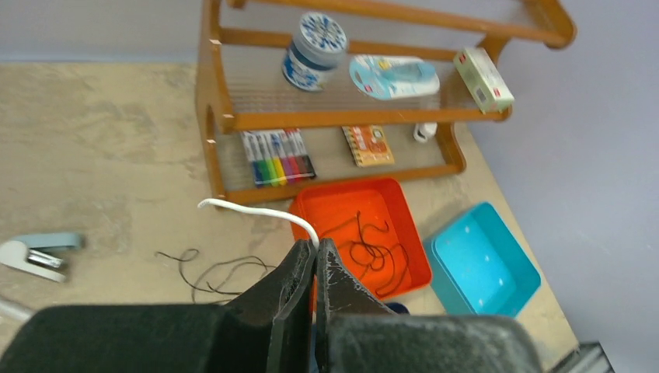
Input: Depth ordering question: the spot at (316,184) in front of the spot at (256,102) relative to the camera?
Output: no
Input: Farther one, the spot at (529,76) or the spot at (25,303)?
Output: the spot at (529,76)
Input: Please estimate how far the spot at (604,20) lies from the spot at (529,76). (in m)
Output: 0.145 m
Input: Give the depth of the spot at (19,118) relative to the camera. (in m)
Output: 0.428 m
Input: Can you tell how far the spot at (109,93) is from the camera, in m?
Output: 0.486 m
Input: Compute the depth of the spot at (604,20) in camera coordinates. (in m)
Output: 0.574 m
